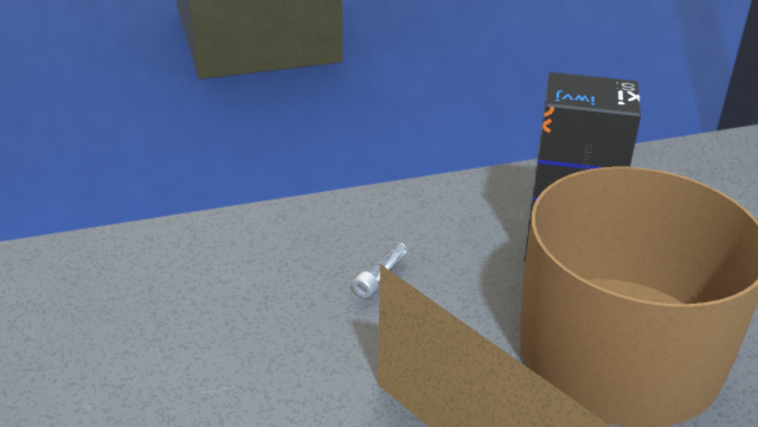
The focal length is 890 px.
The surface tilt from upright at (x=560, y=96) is 90 deg.
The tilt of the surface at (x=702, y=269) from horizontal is 88 deg.
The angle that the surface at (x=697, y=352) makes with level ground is 89 deg.
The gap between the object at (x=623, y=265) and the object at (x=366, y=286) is 2.2 in.
